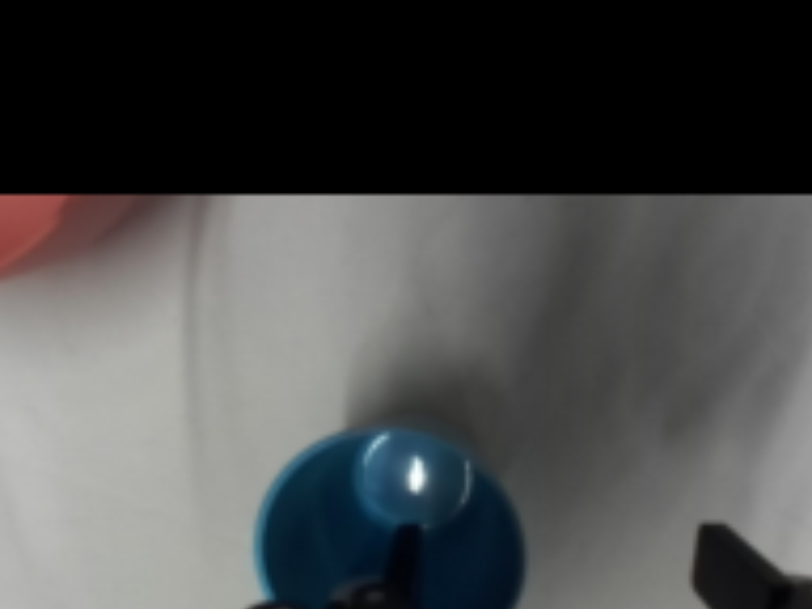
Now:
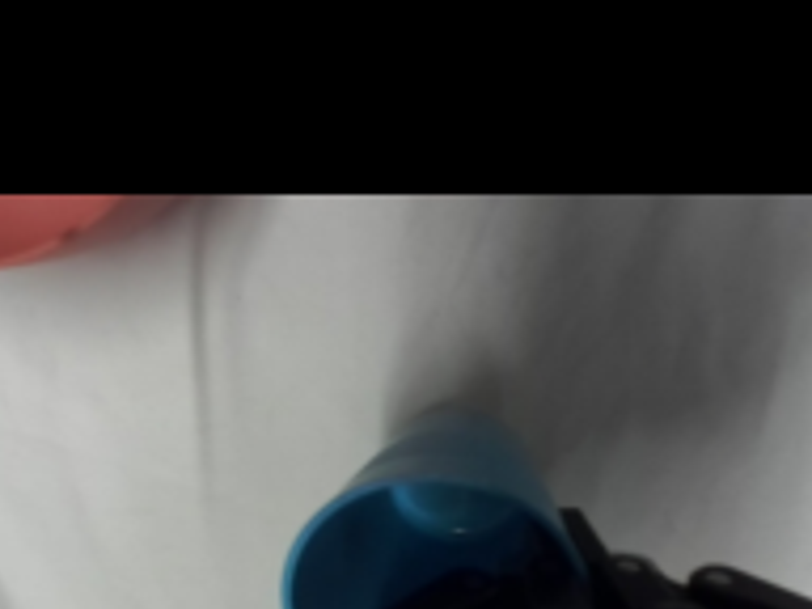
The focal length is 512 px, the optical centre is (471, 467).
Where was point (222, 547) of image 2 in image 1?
[154, 559]
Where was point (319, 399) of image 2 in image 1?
[252, 421]
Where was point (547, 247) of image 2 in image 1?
[474, 288]
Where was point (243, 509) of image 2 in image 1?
[175, 523]
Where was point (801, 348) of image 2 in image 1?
[709, 396]
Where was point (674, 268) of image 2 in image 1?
[593, 315]
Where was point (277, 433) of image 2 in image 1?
[210, 451]
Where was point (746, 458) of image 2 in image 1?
[658, 495]
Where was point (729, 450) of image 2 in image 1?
[642, 486]
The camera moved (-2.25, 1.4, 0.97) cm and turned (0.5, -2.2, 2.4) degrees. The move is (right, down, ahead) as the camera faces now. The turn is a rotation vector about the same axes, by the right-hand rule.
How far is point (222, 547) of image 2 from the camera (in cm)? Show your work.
Same point in image 1: (154, 559)
Lens distortion: small
With the camera's turn undone = (154, 559) rotated by (-0.5, 2.2, -2.4) degrees = (184, 574)
Disparity in x = 184 - 222 = -38 px
Pixels from centre = 184 - 471 = -287 px
Depth = (focal length * move right - pixels from centre * move ahead) / disparity = (512 * (-2.25) - (-287) * 0.97) / (-38) = (-1152 - (-278.39)) / (-38) = -873.61 / (-38) = 23.0 cm
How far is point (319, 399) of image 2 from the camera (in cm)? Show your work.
Same point in image 1: (252, 421)
Lens distortion: small
With the camera's turn undone = (252, 421) rotated by (-0.5, 2.2, -2.4) degrees = (273, 435)
Disparity in x = 273 - 319 = -46 px
Pixels from centre = 273 - 471 = -198 px
Depth = (focal length * move right - pixels from centre * move ahead) / disparity = (512 * (-2.25) - (-198) * 0.97) / (-46) = (-1152 - (-192.06)) / (-46) = -959.94 / (-46) = 20.9 cm
